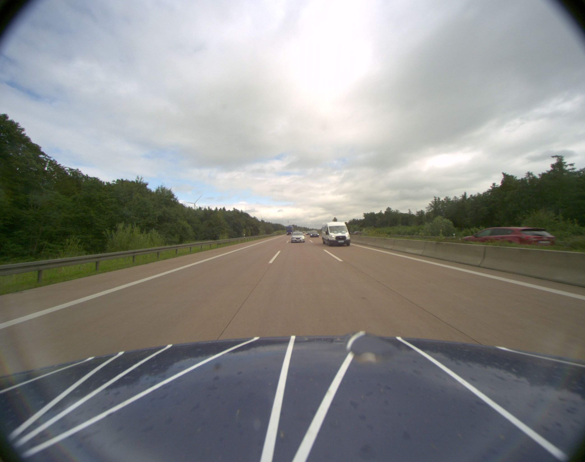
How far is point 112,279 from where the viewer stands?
25.9 ft

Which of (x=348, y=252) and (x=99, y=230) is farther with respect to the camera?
(x=99, y=230)

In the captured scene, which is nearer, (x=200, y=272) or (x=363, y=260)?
(x=200, y=272)

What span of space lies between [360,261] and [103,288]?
34.2ft

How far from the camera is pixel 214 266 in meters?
10.4

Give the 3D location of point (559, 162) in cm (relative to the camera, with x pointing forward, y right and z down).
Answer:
(6389, 8275, -2183)

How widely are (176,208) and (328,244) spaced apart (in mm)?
41482

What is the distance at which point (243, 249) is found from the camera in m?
19.8

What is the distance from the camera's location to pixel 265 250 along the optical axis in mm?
17961

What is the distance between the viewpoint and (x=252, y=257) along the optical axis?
43.3ft

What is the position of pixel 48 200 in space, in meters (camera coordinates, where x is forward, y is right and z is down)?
(34.71, -41.40, -5.59)

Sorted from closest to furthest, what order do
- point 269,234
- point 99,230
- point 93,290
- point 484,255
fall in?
point 93,290 → point 484,255 → point 99,230 → point 269,234

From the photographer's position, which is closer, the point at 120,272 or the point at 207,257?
the point at 120,272

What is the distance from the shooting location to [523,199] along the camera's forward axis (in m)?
74.3

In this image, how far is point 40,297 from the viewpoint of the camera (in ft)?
19.2

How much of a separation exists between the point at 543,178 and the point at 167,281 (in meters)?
108

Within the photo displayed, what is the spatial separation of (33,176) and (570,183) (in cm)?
13836

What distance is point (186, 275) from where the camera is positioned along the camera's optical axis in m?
8.28

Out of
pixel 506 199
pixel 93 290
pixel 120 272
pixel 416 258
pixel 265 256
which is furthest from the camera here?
pixel 506 199

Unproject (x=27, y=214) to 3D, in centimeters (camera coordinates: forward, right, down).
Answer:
(3533, -4571, -327)

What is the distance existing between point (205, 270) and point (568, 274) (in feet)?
38.6

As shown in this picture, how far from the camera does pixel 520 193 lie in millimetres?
75950

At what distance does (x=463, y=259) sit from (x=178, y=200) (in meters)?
57.0
